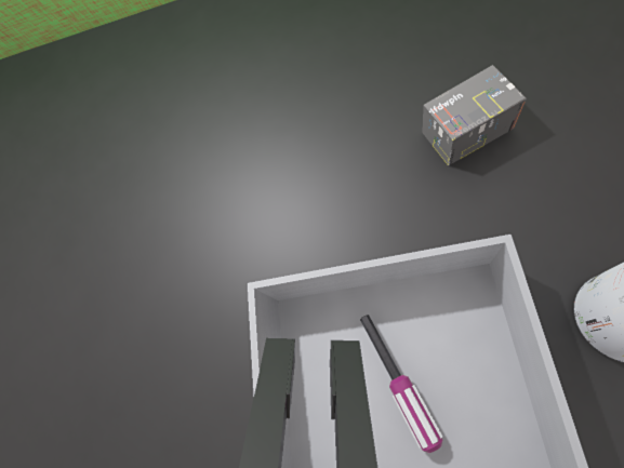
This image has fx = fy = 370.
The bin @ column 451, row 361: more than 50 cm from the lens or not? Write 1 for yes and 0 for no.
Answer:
0
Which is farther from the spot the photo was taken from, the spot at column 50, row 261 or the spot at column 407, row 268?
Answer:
spot at column 50, row 261
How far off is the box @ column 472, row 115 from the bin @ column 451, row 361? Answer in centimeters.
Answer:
20
